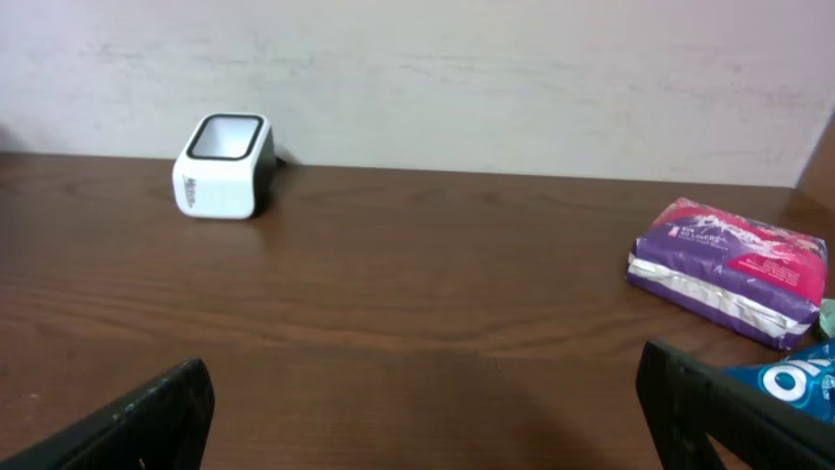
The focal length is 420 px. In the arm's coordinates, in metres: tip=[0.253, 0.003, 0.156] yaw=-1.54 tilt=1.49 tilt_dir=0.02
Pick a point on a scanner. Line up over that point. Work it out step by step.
Scanner: at (225, 165)
Spot straight below the gripper: below the picture
Error right in the picture: about -0.195 m
Error up in the picture: about 0.353 m
Picture right, in the arm's axes = (cos(yaw), sin(yaw)) = (cos(-1.54), sin(-1.54)) = (0.031, -1.000)
Picture up, in the arm's axes = (-sin(yaw), cos(yaw)) = (1.000, 0.031)
Move = error right * picture right + error up * picture up = -0.195 * (0.031, -1.000) + 0.353 * (1.000, 0.031) = (0.347, 0.206) m
Goal = tip + move = (0.253, 0.003) + (0.347, 0.206) = (0.600, 0.209) m
Distance to move = sqrt(0.347^2 + 0.206^2) = 0.404 m
Already lined up (within 0.02 m)? 0.404 >= 0.02, so no
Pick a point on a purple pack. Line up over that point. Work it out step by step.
Purple pack: at (728, 266)
Spot straight below the gripper: below the picture
Error right in the picture: about 0.258 m
Error up in the picture: about 0.217 m
Picture right, in the arm's axes = (cos(yaw), sin(yaw)) = (cos(-1.54), sin(-1.54)) = (0.031, -1.000)
Picture up, in the arm's axes = (-sin(yaw), cos(yaw)) = (1.000, 0.031)
Move = error right * picture right + error up * picture up = 0.258 * (0.031, -1.000) + 0.217 * (1.000, 0.031) = (0.225, -0.251) m
Goal = tip + move = (0.253, 0.003) + (0.225, -0.251) = (0.478, -0.248) m
Distance to move = sqrt(0.225^2 + (-0.251)^2) = 0.337 m
Already lined up (within 0.02 m)? 0.337 >= 0.02, so no
